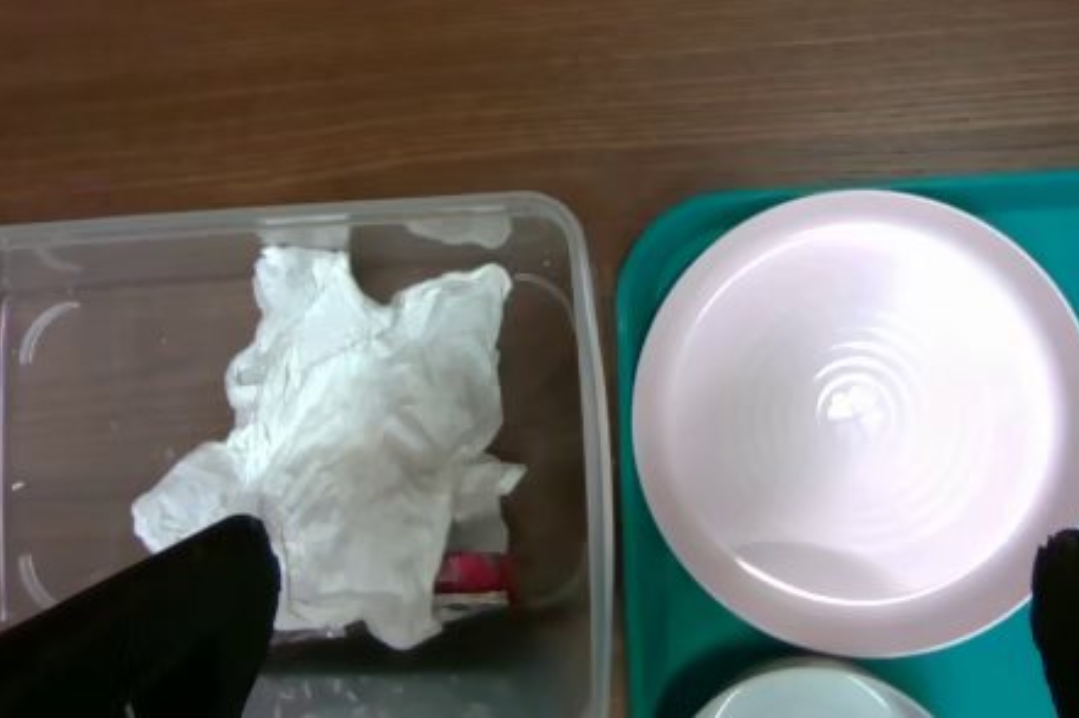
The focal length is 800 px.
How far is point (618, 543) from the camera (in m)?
0.34
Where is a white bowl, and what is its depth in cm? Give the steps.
Pixel: (870, 438)
Edge pixels: (728, 605), (1004, 237)
Apparent size = √((1004 − 728)² + (605 − 237)²) = 460 px
Actual size ≈ 18.8 cm
Depth = focal length × actual size / apparent size = 800 × 18.8 / 460 = 32.7 cm
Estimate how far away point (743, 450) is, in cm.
34.0
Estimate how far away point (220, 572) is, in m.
0.08
